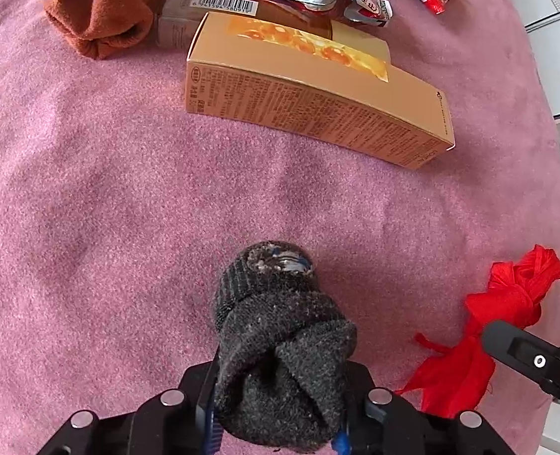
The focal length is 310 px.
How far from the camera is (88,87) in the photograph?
0.12 metres

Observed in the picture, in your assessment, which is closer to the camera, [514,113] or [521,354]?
[521,354]

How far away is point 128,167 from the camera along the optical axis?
121 mm

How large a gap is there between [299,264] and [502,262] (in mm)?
193

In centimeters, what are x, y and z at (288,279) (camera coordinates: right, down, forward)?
(0.3, 1.7, 9.8)

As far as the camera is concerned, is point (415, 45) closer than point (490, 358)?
No

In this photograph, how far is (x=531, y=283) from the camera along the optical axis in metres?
0.15

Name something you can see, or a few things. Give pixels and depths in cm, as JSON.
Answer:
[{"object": "dark sock", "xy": [282, 356], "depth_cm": 7.5}, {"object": "pink bed", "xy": [26, 181], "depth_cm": 10.4}]

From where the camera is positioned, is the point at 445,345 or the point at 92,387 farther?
the point at 445,345

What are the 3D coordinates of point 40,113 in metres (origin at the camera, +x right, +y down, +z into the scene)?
(-0.115, -0.060, 0.108)

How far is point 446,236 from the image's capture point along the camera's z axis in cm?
17.3

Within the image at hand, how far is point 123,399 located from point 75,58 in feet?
0.56

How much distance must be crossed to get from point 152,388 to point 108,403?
24mm

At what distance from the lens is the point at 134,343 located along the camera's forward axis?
4.51 inches

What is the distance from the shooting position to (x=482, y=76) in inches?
8.31

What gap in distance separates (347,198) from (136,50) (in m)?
0.13

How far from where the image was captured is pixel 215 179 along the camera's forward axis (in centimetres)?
13.2

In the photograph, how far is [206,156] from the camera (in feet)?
0.43
